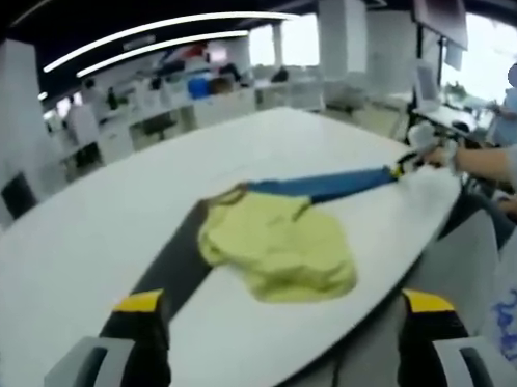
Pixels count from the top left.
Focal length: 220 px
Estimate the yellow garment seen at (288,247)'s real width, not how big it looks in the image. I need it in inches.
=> Somewhere near 11.4 in.
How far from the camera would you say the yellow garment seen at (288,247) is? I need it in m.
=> Maybe 0.416 m.
